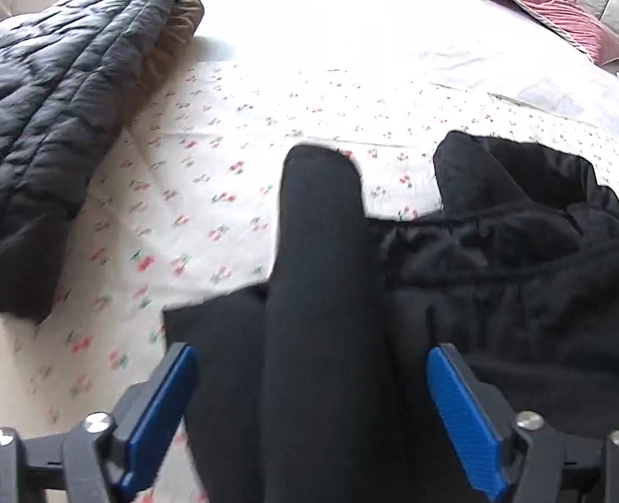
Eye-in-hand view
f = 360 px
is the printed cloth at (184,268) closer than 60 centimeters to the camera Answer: Yep
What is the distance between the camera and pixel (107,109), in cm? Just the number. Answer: 23.8
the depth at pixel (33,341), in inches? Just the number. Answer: 7.6
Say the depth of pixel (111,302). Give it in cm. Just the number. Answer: 21.9
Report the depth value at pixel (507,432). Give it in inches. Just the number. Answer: 2.5
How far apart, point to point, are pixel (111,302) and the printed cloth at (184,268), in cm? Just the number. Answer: 5.9
